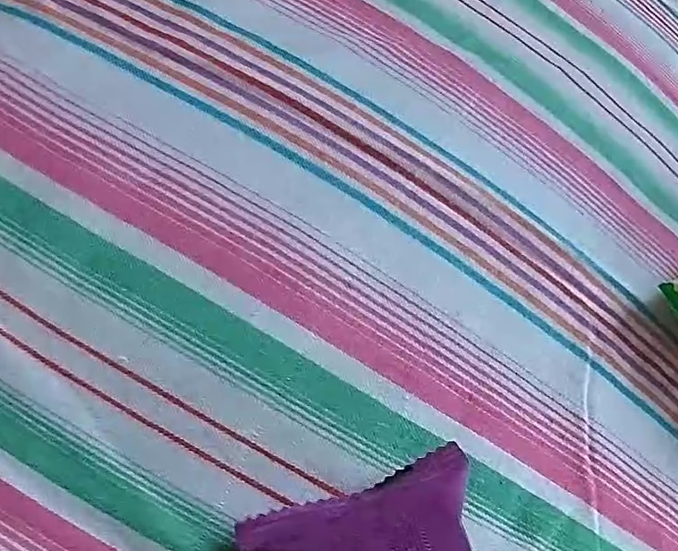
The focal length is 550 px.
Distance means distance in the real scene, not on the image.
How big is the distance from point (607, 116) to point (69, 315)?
190mm

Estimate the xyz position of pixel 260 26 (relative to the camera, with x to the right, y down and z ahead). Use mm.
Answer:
(-26, -80, 161)

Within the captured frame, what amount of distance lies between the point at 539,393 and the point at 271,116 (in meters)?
0.109

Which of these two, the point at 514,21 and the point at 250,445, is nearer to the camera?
the point at 250,445

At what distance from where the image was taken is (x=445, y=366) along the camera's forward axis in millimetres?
140

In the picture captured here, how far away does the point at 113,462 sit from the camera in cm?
11.4

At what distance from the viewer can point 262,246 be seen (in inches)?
5.47

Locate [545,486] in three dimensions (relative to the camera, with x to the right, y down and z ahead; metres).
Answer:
(0.058, 0.057, 0.137)

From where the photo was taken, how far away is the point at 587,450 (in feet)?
0.471

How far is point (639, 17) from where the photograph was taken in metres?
0.217

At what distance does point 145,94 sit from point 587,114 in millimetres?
148

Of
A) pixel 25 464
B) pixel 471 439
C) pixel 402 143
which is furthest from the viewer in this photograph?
pixel 402 143

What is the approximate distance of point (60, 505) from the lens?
10.7cm

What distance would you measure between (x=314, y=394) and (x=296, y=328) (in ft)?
0.055

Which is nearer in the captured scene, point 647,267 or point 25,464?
point 25,464

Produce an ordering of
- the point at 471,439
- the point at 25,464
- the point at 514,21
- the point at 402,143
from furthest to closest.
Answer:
the point at 514,21 → the point at 402,143 → the point at 471,439 → the point at 25,464

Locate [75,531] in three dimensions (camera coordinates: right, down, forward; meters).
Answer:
(-0.063, 0.054, 0.106)

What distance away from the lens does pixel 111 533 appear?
108 millimetres

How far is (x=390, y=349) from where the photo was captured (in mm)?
138

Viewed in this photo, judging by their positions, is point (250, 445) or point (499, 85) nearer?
point (250, 445)

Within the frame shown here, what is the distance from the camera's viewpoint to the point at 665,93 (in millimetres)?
204

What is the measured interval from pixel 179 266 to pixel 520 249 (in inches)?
3.77

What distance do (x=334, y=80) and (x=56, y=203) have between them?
85 mm
